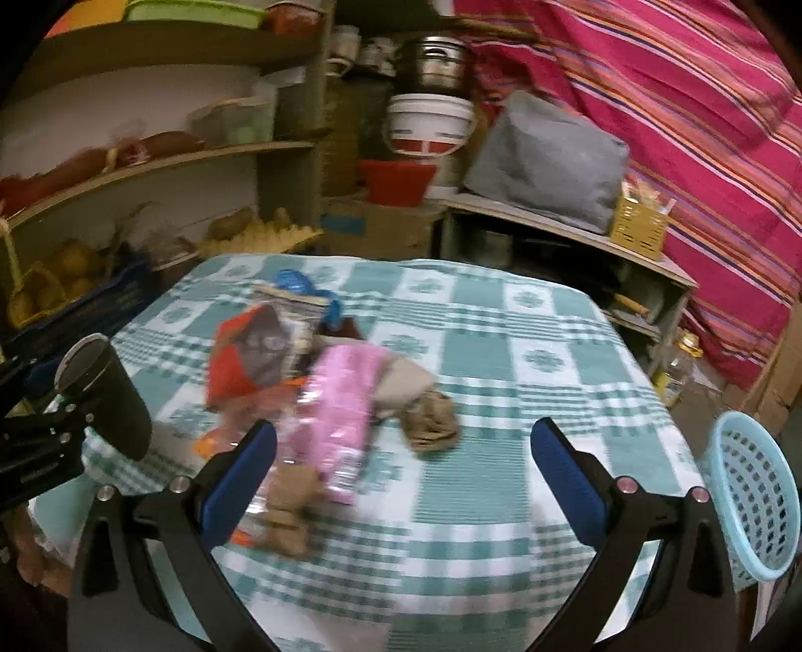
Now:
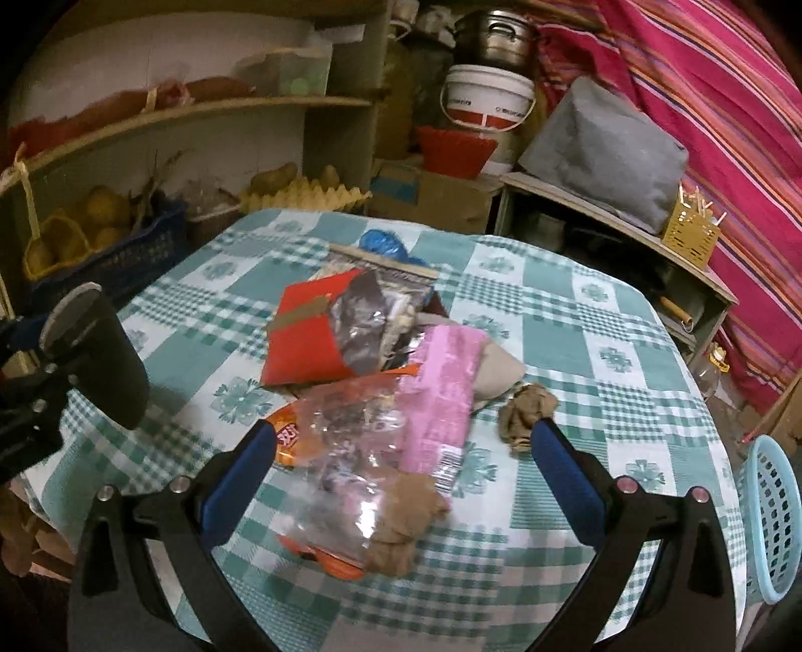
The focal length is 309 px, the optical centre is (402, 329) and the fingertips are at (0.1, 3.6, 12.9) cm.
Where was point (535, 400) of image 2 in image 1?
[426, 404]
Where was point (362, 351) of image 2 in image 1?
[265, 371]
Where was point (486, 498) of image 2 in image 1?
[391, 495]
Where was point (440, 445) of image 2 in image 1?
[341, 447]
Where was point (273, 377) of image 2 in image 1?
[212, 400]
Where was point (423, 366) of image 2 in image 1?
[321, 381]
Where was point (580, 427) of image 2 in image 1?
[495, 428]
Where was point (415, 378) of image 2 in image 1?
[314, 392]
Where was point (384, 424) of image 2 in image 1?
[286, 431]
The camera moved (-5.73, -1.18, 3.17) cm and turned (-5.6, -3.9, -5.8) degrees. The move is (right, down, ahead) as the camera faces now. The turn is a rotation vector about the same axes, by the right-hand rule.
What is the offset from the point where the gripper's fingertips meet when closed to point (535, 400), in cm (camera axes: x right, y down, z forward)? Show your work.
Match in image 1: (426, 404)
Lens distortion: too large to triangulate
Depth ≈ 18.1 cm
Right of the camera ≈ 8.5 cm
Down from the camera ≈ 4.5 cm
Offset = (right, down, depth) − fingertips = (8.5, 4.5, 18.1) − (0.1, 3.6, 12.9) = (8.4, 0.9, 5.2) cm
If I closed now, would that point be between the fingertips? no
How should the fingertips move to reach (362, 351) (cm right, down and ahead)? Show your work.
Match in image 1: (265, 371)
Lens distortion: too large to triangulate
Depth ≈ 16.3 cm
Right of the camera = (x − centre x) × depth / focal length = (362 − 402) × 16.3 / 309 = -2.1 cm
Down from the camera = (y − centre y) × depth / focal length = (351 − 329) × 16.3 / 309 = 1.2 cm
Offset = (right, down, depth) − fingertips = (-2.1, 1.2, 16.3) − (0.1, 3.6, 12.9) = (-2.2, -2.4, 3.4) cm
If I closed now, would that point be between the fingertips? no
